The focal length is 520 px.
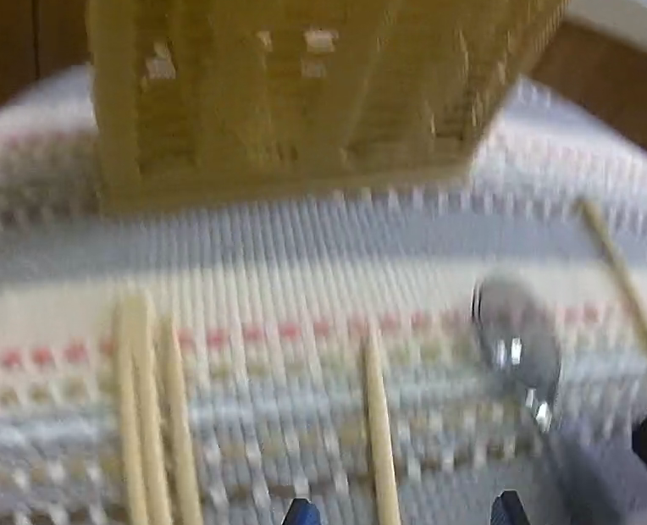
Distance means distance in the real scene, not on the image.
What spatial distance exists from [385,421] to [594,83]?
1.563ft

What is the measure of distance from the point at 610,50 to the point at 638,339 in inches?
14.25

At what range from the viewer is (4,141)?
0.23 meters

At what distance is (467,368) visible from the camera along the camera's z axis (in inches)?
7.46

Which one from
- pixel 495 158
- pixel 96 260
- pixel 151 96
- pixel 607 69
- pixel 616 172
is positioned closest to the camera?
pixel 151 96

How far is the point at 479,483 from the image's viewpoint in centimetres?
16.0

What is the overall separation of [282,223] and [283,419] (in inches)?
3.44

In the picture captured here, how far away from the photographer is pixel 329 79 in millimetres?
187

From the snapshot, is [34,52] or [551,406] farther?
[34,52]

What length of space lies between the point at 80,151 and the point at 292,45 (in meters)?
0.12

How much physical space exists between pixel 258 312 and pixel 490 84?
0.460 ft

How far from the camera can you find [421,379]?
183mm

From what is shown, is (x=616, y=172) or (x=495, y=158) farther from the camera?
(x=616, y=172)

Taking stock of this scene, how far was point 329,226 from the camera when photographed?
0.22 meters

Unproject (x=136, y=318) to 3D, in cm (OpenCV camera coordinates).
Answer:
(-6.6, 1.7, 17.6)

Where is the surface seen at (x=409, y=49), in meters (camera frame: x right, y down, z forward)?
(0.029, -0.083, 0.186)

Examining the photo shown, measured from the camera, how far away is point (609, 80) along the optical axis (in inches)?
18.82

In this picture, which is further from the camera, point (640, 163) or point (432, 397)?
point (640, 163)

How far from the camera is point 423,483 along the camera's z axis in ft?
0.52

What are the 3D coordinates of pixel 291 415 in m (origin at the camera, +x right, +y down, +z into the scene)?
(-0.011, 0.049, 0.165)

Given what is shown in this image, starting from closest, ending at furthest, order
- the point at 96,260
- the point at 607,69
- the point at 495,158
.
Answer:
the point at 96,260 < the point at 495,158 < the point at 607,69

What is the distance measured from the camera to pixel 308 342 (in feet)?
0.60

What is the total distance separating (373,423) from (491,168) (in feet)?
0.57
